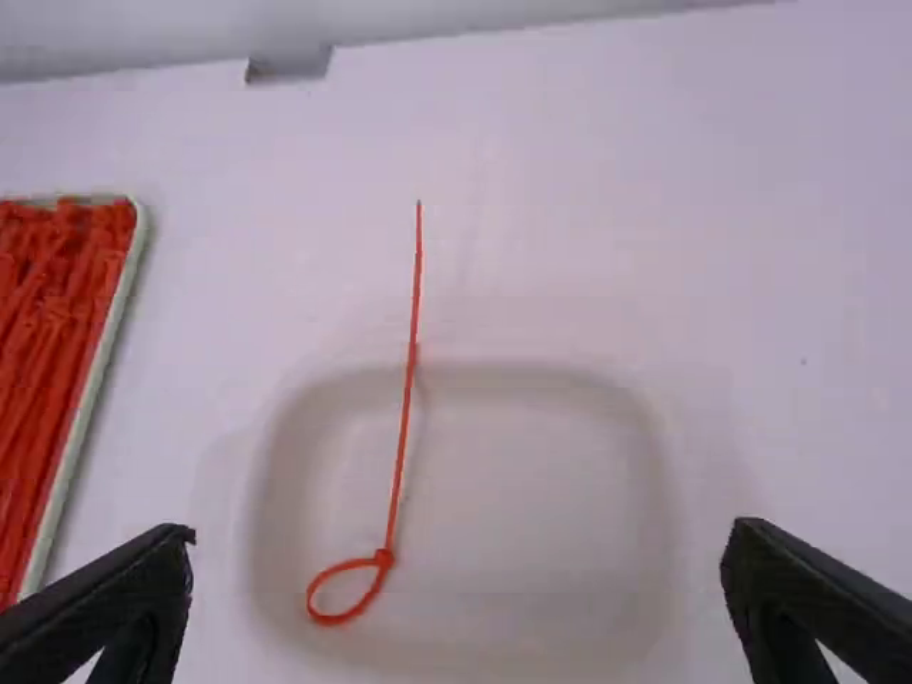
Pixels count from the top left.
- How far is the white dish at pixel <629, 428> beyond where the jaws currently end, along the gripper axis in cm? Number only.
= 14.9
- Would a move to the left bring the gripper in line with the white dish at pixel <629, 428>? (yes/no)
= No
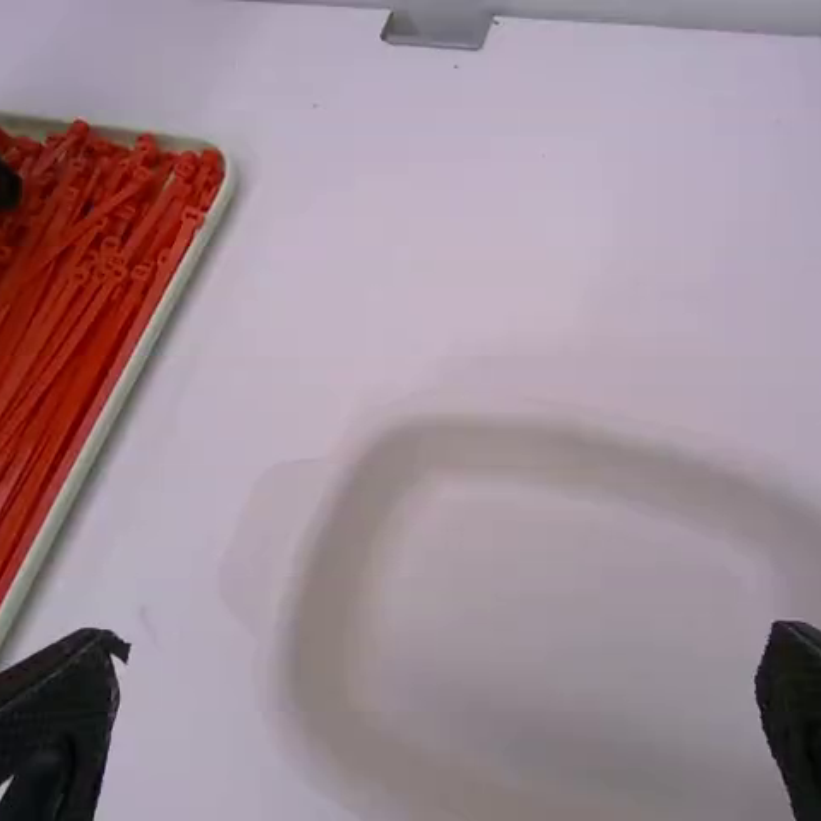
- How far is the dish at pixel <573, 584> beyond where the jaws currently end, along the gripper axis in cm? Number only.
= 13.3
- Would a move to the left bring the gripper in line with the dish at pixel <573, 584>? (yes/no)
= No
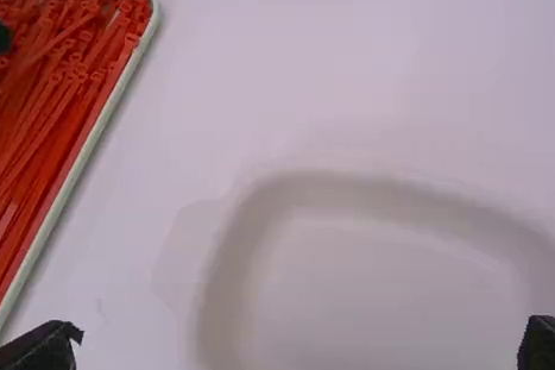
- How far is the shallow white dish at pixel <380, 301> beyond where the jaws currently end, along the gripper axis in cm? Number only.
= 13.4
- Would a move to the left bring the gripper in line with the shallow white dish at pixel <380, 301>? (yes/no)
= No
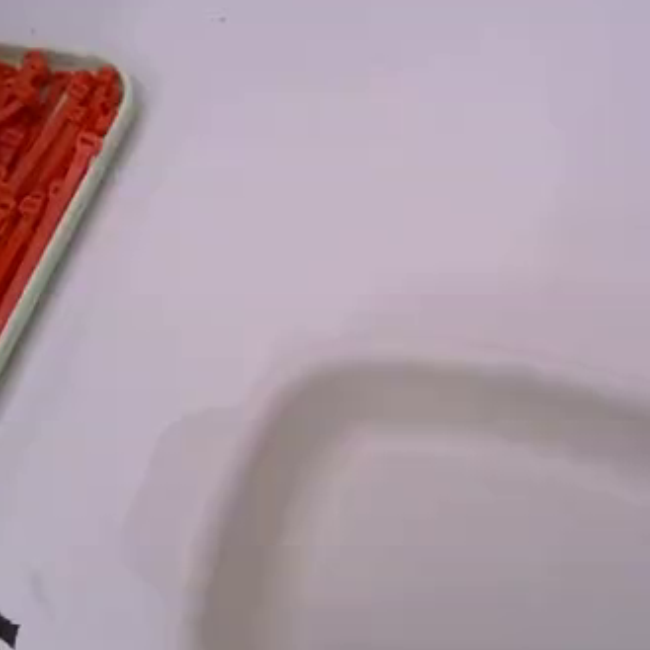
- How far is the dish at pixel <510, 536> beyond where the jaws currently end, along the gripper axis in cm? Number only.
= 14.6
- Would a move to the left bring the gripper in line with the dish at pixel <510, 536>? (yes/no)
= No
